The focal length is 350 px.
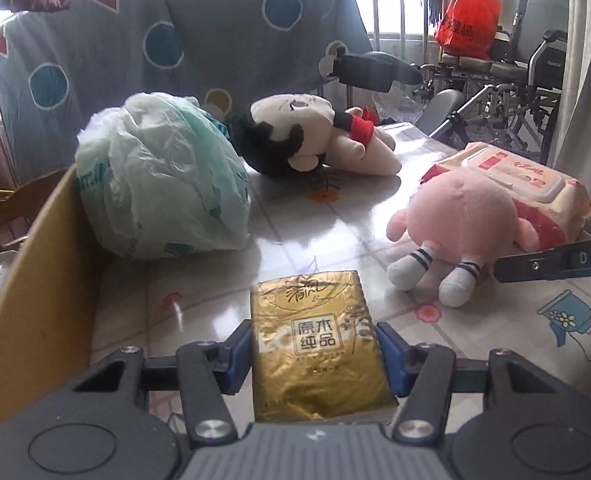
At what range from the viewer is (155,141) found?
294mm

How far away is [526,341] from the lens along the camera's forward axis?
8.09 inches

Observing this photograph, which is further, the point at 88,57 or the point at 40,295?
the point at 88,57

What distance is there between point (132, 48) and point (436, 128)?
1.228 metres

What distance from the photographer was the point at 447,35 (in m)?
1.075

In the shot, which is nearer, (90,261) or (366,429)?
(366,429)

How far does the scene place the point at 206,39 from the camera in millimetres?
1245

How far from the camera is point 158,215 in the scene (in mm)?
293

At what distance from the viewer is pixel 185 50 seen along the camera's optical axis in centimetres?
124.3

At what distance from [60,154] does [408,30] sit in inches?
71.57

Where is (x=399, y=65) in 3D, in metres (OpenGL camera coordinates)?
(0.349, 0.605, -1.042)

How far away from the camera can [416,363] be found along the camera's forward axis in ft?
0.310

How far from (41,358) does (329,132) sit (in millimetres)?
380

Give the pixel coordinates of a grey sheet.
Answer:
[173,26]

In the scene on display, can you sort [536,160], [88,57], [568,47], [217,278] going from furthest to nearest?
[88,57]
[536,160]
[568,47]
[217,278]

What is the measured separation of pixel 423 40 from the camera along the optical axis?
1.529m

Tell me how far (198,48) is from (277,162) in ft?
3.901

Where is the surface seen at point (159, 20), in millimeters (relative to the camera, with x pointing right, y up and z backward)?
(-576, 911, -1144)
